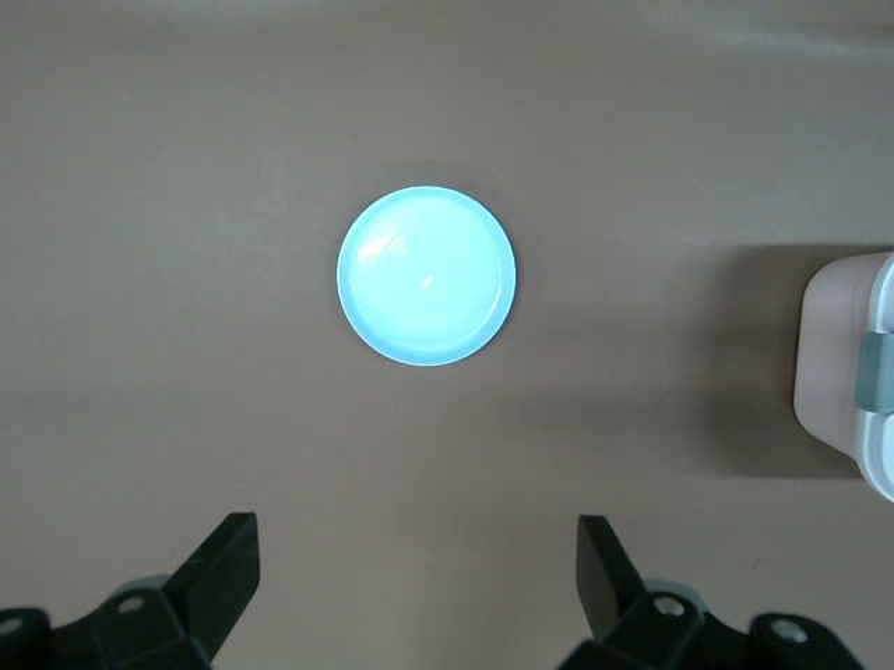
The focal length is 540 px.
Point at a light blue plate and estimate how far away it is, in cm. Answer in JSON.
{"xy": [426, 264], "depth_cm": 57.0}
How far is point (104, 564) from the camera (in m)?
0.62
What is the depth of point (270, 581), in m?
0.62
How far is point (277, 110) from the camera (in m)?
0.56
